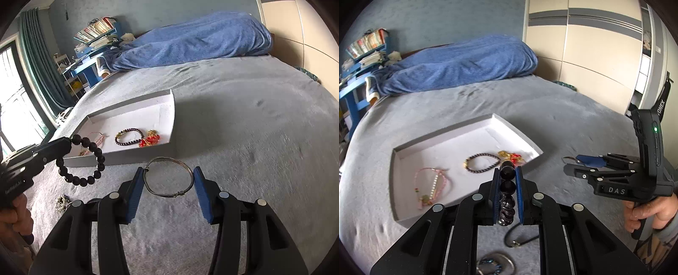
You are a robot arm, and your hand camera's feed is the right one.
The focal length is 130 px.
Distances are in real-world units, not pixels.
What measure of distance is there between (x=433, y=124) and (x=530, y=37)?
6.430ft

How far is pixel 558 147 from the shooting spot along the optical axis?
317mm

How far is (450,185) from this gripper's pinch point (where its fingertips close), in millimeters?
142

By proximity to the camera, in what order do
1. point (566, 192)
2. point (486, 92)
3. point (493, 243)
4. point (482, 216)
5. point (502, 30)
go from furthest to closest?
point (502, 30), point (486, 92), point (566, 192), point (493, 243), point (482, 216)

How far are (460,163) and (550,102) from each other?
478mm

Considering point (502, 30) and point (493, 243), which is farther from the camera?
point (502, 30)

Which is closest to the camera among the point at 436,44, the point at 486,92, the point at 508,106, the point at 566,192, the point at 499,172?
the point at 499,172

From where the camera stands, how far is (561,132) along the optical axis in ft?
1.225

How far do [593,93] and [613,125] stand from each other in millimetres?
872

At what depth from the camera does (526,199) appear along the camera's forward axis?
0.245ft

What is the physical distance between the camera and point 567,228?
0.190 ft

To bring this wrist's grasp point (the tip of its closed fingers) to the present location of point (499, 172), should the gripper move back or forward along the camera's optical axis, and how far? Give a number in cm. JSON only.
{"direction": "back", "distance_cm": 2.1}

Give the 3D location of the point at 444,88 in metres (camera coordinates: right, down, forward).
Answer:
(-0.440, -0.350, 0.765)

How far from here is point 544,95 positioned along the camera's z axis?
64.4 centimetres

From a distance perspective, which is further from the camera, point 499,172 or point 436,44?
point 436,44

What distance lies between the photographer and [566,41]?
107.2 centimetres

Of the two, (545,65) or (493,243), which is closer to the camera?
(493,243)

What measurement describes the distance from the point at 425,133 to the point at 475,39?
1.156 meters

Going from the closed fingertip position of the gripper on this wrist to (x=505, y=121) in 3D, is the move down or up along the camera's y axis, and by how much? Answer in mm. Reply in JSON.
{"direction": "up", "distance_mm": 81}

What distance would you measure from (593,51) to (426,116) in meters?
1.482

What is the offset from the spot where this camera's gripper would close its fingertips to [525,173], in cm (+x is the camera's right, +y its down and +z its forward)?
(3.1, 3.0, 11.3)

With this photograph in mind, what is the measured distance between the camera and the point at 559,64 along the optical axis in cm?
131.6

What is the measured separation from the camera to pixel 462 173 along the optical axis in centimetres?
23.5

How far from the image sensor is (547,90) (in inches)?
28.04

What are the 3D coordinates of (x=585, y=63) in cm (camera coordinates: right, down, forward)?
(80.4, -79.8, 100.9)

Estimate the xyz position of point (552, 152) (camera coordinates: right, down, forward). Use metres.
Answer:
(0.106, 0.031, 0.300)

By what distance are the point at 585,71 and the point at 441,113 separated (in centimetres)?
137.6
